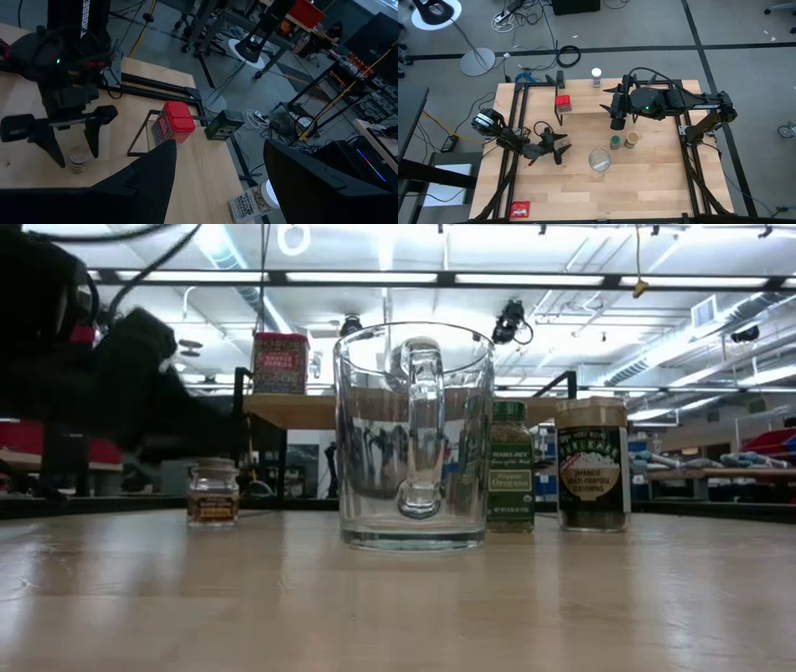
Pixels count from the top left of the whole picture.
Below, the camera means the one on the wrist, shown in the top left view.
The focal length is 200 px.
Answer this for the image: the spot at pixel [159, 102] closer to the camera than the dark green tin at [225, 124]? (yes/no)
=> no
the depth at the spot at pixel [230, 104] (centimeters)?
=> 234.2
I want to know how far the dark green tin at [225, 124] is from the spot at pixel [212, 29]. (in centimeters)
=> 226.7
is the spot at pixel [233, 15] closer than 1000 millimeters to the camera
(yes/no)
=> no
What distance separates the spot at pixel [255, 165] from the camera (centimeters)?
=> 191.7
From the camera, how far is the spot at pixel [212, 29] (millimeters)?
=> 2456
